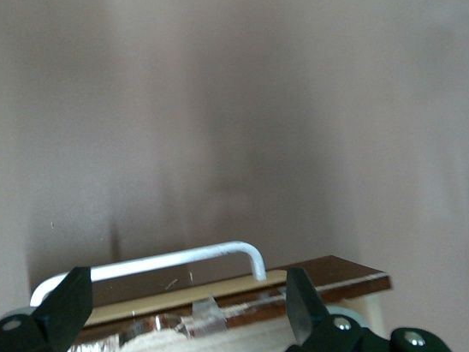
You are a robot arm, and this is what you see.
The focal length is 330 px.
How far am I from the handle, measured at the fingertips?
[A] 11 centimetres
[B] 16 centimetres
[B] 16 centimetres
